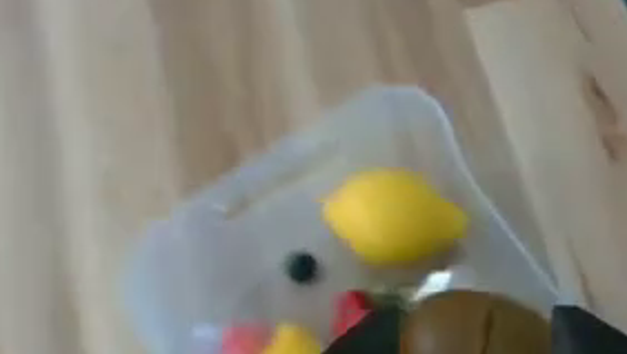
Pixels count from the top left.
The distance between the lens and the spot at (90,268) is 0.361 m.
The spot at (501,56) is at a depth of 0.366 m.
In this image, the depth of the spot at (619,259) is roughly 0.316 m.
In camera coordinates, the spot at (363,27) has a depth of 0.387 m.
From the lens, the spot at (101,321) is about 0.351 m away.
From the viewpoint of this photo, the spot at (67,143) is 0.390 m away.
